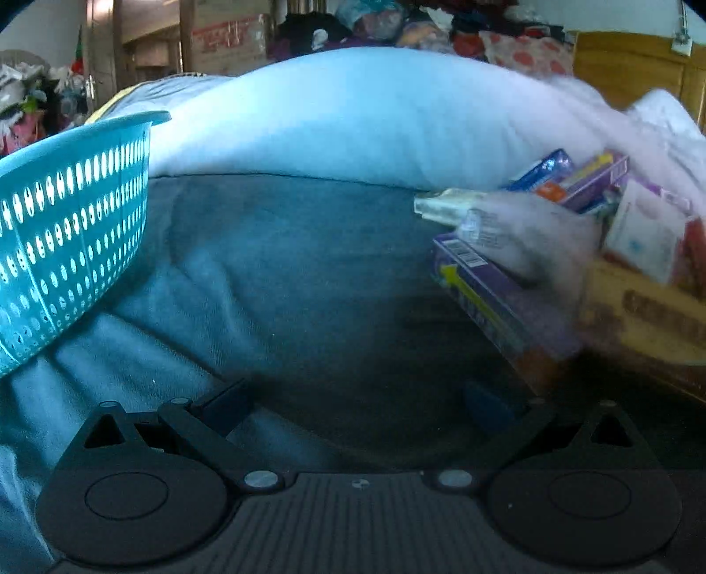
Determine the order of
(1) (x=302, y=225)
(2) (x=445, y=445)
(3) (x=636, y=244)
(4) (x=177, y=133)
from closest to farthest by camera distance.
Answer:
(2) (x=445, y=445) → (3) (x=636, y=244) → (1) (x=302, y=225) → (4) (x=177, y=133)

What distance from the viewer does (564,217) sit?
0.646ft

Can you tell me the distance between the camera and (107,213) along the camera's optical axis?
15.7cm

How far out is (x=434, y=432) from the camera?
133 millimetres

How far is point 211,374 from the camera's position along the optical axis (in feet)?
0.500

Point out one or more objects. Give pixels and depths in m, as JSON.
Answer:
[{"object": "blue bed sheet", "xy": [287, 274], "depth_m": 0.226}]

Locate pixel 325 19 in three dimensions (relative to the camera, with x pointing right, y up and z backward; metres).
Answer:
(-0.184, 1.440, -1.242)

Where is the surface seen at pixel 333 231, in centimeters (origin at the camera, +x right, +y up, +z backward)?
(-2.4, 5.9, -28.0)

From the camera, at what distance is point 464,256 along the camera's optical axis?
0.678 feet

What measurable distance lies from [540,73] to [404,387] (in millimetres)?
1349

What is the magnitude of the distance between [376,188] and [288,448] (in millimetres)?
313

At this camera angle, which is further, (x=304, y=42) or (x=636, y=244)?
(x=304, y=42)

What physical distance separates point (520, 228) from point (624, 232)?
0.074 m

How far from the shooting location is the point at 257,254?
24.8 cm

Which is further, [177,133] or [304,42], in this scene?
[304,42]

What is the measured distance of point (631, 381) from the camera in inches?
5.61

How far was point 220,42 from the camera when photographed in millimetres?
1181
